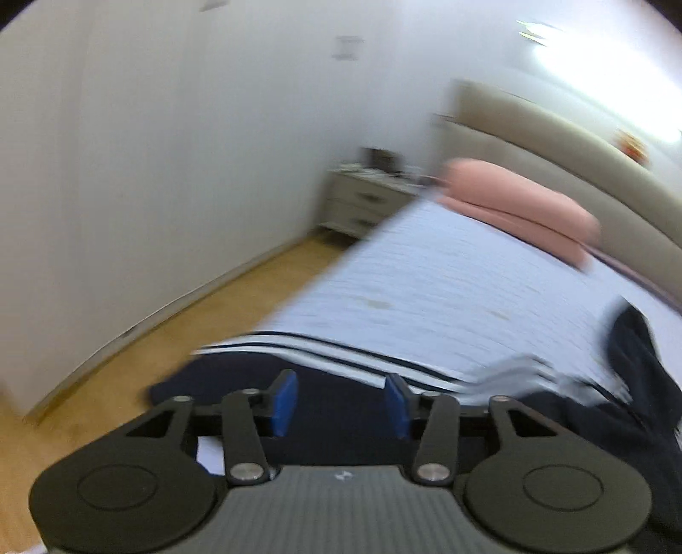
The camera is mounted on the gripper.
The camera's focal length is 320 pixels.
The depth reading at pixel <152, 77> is 52.4 centimetres.
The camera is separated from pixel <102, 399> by 67.4 centimetres.
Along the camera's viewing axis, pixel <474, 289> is 48.8 centimetres out.
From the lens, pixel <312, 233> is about 169.5 centimetres away.
